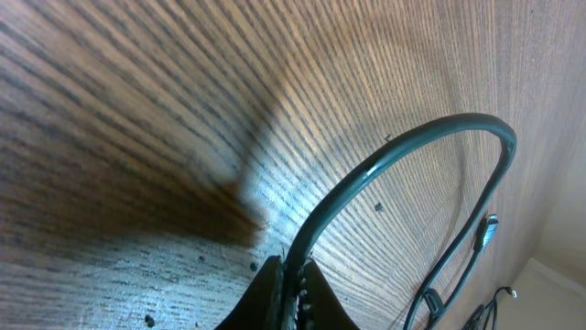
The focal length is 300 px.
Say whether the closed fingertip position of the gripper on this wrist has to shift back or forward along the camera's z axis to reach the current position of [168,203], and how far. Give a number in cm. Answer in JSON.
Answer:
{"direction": "back", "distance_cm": 2.3}

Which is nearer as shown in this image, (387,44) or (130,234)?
(130,234)

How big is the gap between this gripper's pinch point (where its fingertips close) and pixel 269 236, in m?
0.014

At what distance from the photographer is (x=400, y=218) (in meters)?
0.163

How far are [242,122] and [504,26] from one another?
0.485 feet

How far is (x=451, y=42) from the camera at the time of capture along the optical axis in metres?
0.121

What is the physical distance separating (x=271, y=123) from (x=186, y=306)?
0.062m

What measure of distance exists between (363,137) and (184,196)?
0.067 meters

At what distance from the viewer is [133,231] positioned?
70 mm

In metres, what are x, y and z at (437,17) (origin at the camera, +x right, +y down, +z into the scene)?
(0.053, -0.054, 0.108)

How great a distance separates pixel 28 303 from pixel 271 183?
62 millimetres

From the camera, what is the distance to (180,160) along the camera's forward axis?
0.230ft

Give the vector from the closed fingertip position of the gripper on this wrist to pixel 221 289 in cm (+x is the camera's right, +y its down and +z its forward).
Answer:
(-2.3, 0.7, 0.2)

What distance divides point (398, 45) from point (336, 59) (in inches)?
1.16

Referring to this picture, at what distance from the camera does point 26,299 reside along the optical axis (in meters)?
0.062

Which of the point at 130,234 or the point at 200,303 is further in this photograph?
the point at 200,303

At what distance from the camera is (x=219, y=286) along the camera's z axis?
0.315 feet

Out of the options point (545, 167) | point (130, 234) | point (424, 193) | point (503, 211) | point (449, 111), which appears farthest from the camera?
point (545, 167)

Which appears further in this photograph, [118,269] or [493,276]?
[493,276]

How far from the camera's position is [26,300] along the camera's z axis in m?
0.062

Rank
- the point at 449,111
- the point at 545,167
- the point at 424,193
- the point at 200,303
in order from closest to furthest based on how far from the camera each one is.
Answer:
1. the point at 200,303
2. the point at 449,111
3. the point at 424,193
4. the point at 545,167

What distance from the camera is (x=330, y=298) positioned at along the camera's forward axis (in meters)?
0.066

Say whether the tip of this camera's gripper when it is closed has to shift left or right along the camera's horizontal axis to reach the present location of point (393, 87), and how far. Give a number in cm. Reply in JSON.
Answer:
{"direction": "right", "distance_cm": 3.8}

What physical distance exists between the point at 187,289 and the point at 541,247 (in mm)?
1069

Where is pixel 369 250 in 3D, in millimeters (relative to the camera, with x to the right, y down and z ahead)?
(40, 45, 156)

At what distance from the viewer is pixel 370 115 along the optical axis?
108mm

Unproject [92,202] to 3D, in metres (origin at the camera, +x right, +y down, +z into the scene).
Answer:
(-0.042, 0.008, 0.061)
